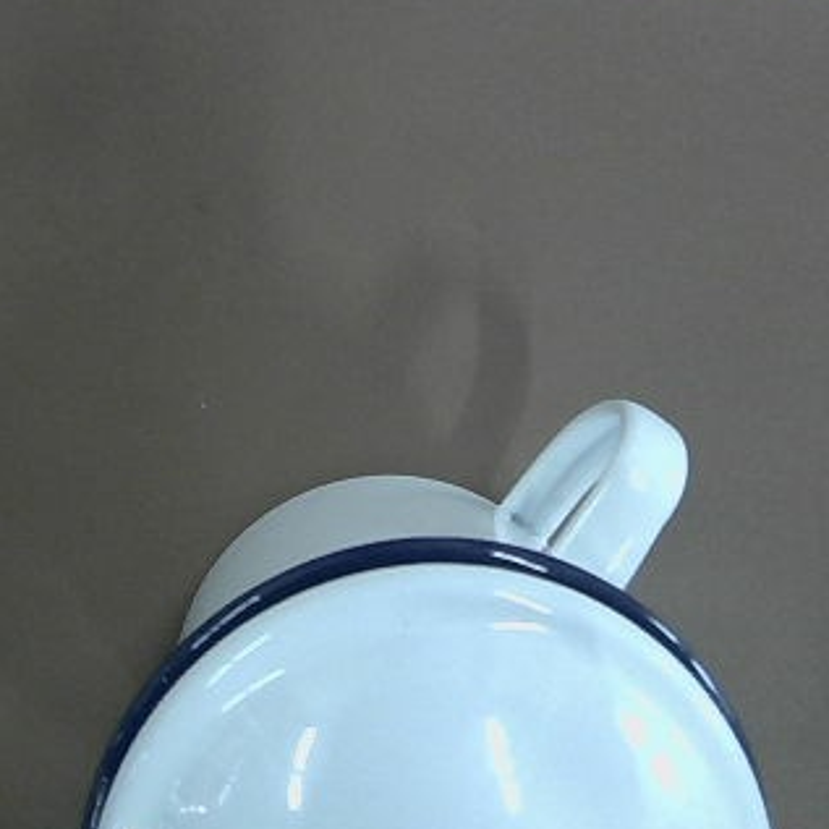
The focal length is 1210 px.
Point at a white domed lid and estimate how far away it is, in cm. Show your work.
Pixel: (430, 733)
Endpoints: (118, 736), (738, 736)
Size in pixels = 738 - 118 = 620 px
Physical size ~ 9.7 cm
Depth = focal length * physical size / size in pixels = 1210 * 9.7 / 620 = 18.9 cm
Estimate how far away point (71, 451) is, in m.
0.284
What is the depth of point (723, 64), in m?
0.287
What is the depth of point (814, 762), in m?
0.297
